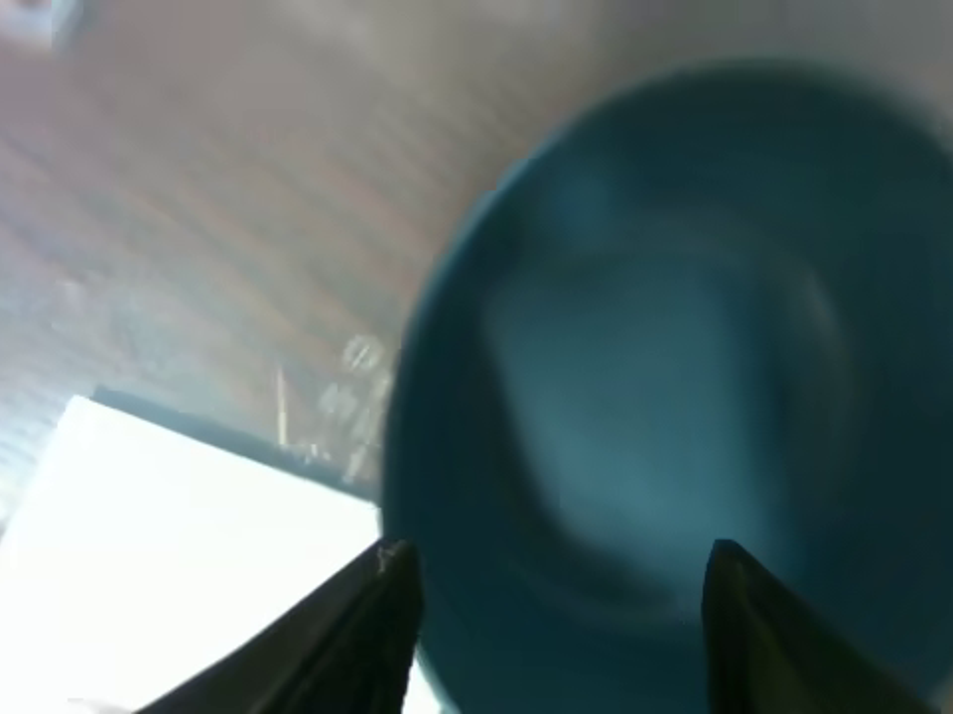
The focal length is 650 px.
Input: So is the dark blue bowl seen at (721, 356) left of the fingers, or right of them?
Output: right
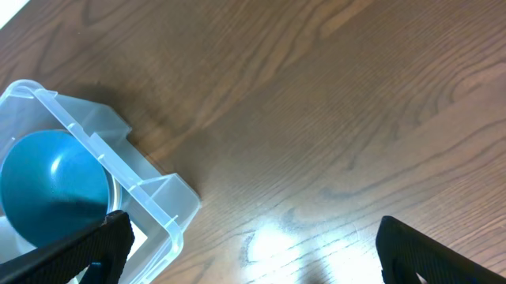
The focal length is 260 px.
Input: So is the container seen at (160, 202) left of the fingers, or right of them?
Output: left
